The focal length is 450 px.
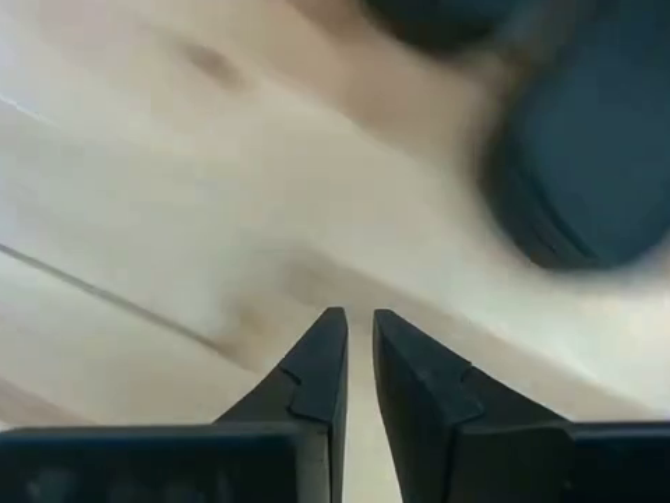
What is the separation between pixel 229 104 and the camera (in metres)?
0.15

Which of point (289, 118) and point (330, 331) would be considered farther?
point (289, 118)

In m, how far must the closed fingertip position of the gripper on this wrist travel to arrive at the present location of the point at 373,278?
0.05

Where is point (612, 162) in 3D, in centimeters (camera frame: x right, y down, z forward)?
(9.1, -2.9, 14.9)

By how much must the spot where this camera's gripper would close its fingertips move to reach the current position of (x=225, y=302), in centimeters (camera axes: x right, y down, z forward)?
(-4.4, -0.2, 3.7)

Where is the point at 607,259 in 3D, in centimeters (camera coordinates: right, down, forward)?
(8.9, 0.3, 14.9)

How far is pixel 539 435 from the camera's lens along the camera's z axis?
0.04 meters

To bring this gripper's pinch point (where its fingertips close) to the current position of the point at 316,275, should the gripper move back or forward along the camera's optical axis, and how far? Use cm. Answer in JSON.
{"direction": "forward", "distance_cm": 4.2}

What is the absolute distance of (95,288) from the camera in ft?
0.46

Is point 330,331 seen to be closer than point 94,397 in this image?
Yes

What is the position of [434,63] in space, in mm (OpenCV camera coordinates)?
(36, -67, 164)

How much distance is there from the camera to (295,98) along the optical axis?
15.6 centimetres

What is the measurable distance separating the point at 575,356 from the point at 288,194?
11.6 centimetres

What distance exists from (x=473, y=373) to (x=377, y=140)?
0.341ft

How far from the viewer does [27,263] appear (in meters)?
0.14

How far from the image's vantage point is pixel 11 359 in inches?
5.34

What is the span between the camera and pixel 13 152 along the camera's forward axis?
14.2cm

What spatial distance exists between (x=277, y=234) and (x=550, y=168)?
91mm

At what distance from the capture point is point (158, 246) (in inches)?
5.71

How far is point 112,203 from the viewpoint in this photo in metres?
0.14

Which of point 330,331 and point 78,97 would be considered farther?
point 78,97

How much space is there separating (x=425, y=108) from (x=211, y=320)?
0.10 meters

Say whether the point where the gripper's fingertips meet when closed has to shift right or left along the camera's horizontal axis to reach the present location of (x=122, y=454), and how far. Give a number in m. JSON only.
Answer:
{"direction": "left", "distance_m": 0.025}

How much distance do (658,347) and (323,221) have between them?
0.13 m
